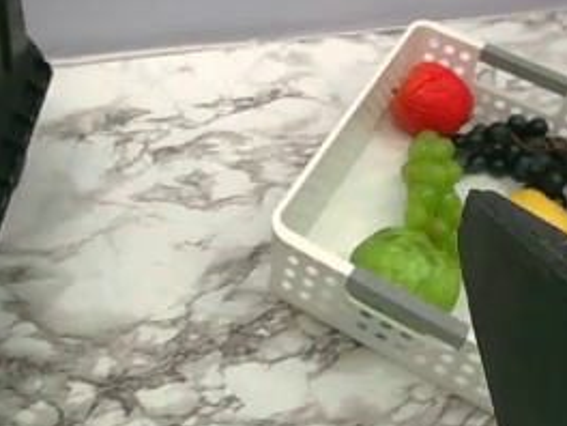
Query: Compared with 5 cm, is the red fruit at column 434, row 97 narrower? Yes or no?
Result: no
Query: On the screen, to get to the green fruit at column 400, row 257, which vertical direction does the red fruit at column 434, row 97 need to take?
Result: down
